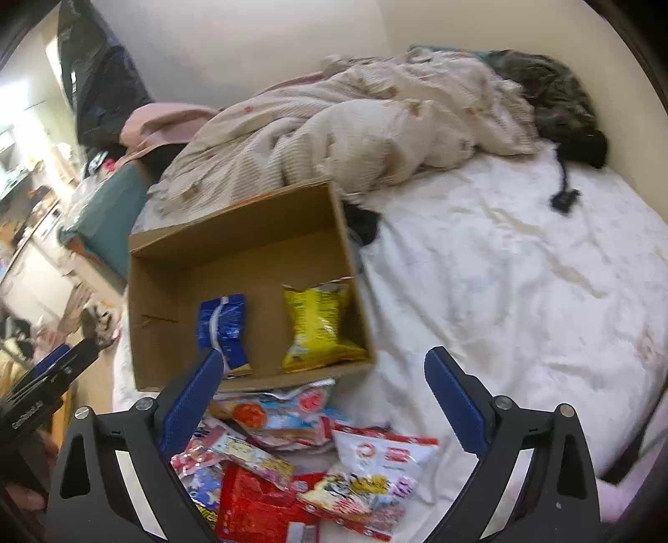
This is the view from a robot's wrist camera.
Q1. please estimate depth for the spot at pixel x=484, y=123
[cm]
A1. 39.9 cm

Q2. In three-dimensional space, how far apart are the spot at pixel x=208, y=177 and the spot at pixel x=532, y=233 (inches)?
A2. 28.1 in

